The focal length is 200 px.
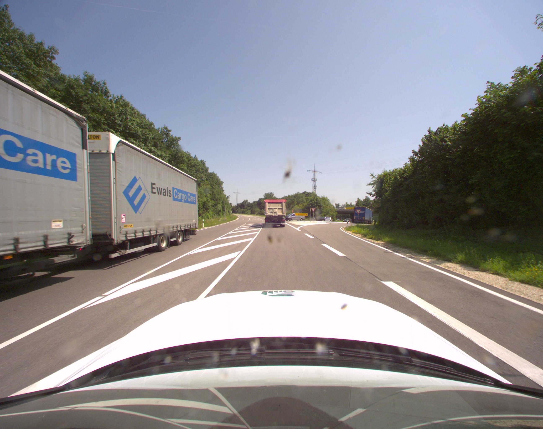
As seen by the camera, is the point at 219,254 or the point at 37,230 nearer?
the point at 37,230

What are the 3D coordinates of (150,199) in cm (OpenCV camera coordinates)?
(-489, -53, 797)

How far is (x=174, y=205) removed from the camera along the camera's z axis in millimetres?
10180

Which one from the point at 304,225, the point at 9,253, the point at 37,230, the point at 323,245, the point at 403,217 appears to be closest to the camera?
the point at 9,253

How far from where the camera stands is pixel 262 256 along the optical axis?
747 cm

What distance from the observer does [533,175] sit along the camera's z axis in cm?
777

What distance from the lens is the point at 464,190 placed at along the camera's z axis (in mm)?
11633

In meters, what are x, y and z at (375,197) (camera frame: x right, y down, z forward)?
(12.43, -1.92, 25.32)

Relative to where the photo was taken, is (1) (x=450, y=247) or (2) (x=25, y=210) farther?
(1) (x=450, y=247)

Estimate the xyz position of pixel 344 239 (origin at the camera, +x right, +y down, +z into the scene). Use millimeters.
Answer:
(4298, 1602, 12649)

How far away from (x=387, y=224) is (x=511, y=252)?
710 inches

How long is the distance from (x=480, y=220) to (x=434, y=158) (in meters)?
4.67

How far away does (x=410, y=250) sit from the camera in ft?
28.2

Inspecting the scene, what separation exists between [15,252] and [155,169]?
5423mm

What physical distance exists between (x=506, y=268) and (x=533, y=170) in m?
5.37

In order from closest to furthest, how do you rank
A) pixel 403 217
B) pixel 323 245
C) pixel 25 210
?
pixel 25 210, pixel 323 245, pixel 403 217

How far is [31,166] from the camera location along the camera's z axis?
388cm

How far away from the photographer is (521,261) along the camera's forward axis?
4.73 meters

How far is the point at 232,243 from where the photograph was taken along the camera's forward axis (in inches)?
432

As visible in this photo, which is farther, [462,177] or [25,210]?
[462,177]

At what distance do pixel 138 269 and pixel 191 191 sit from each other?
7525 millimetres

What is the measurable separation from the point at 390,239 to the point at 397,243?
100cm

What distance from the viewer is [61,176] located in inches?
174
